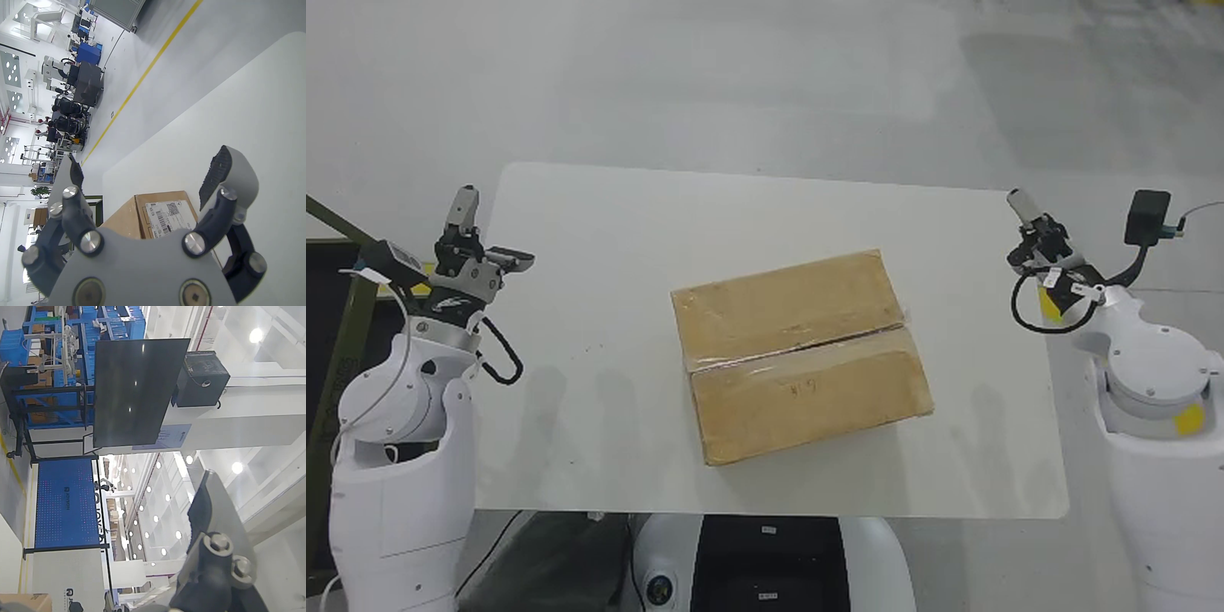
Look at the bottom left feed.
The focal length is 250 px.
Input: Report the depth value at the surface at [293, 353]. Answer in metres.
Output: 4.532 metres
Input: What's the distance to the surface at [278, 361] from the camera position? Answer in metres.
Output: 4.710 metres
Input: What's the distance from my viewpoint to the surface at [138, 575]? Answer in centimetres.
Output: 526.7 centimetres
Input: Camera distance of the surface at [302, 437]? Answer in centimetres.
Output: 468.2 centimetres
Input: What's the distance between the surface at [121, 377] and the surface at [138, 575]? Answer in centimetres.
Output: 440.7 centimetres
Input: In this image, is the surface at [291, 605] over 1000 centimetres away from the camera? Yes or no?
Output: No
